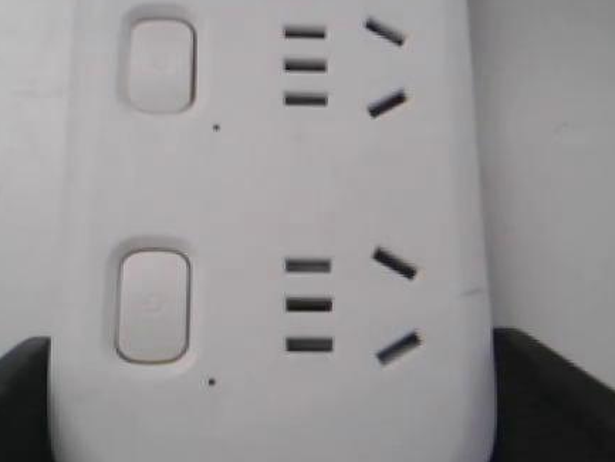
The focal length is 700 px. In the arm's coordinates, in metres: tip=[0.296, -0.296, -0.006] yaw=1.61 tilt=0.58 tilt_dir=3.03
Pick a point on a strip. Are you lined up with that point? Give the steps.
Strip: at (267, 444)
Where the gripper would land: (274, 412)
Gap right in the picture ≈ -0.003 m
Gap up in the picture ≈ -0.004 m
Picture right, in the arm's axes = (cos(yaw), sin(yaw)) = (cos(1.61), sin(1.61)) = (-0.039, 0.999)
Picture up, in the arm's axes = (-sin(yaw), cos(yaw)) = (-0.999, -0.039)
Move = gap right × picture right + gap up × picture up = -0.003 × (-0.039, 0.999) + (-0.004) × (-0.999, -0.039) = (0.004, -0.003) m
Goal = tip + move = (0.296, -0.296) + (0.004, -0.003) = (0.300, -0.299) m
Distance to move = √(0.004² + (-0.003)²) = 0.005 m
Lined up (within 0.02 m)? 0.005 < 0.02, so yes
